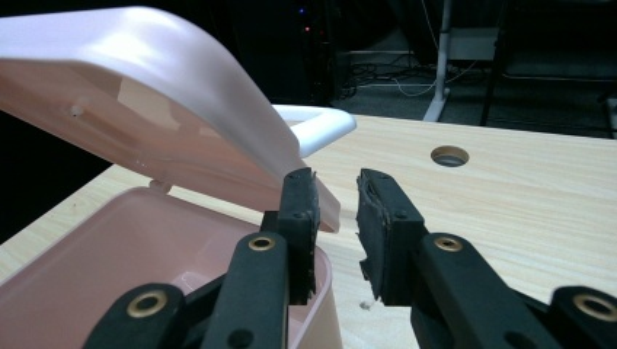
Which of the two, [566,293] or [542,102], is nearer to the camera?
[566,293]

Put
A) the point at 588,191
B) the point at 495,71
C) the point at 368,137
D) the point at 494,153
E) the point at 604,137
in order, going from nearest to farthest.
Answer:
the point at 588,191
the point at 494,153
the point at 368,137
the point at 495,71
the point at 604,137

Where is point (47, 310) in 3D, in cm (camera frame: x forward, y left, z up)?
(24.5, 20.3, -10.6)

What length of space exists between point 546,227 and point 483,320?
1.174ft

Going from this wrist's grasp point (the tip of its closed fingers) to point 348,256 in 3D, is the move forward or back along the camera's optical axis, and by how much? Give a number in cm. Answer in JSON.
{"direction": "forward", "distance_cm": 23.1}

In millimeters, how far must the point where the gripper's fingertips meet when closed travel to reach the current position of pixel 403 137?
410

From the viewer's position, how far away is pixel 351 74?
213.2cm

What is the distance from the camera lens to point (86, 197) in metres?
0.514

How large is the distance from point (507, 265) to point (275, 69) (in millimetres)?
1604

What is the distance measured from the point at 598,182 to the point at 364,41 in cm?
197.9

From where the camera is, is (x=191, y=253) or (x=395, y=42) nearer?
(x=191, y=253)

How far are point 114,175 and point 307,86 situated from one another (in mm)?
1312

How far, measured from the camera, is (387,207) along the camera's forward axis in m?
0.081

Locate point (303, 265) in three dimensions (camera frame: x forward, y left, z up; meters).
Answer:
(0.075, 0.001, -0.022)

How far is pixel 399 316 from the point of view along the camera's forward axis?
285 millimetres

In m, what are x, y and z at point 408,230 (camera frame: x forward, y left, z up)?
(0.076, -0.024, -0.014)

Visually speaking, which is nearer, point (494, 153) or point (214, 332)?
point (214, 332)

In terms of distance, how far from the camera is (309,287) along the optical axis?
7.7 cm

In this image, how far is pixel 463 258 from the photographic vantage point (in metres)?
0.064

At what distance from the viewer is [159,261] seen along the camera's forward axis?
325 mm

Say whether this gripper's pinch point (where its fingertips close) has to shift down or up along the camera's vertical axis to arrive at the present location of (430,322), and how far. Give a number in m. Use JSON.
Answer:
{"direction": "down", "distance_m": 0.026}

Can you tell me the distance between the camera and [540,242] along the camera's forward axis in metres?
0.316

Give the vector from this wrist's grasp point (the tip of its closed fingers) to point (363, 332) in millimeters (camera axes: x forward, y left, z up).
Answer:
(167, -40, -134)

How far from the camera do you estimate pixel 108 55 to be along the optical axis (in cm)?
9.2

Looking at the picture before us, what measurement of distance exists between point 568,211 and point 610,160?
114mm

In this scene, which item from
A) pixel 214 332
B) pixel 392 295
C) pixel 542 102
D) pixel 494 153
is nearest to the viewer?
pixel 214 332

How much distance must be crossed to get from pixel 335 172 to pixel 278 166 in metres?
0.338
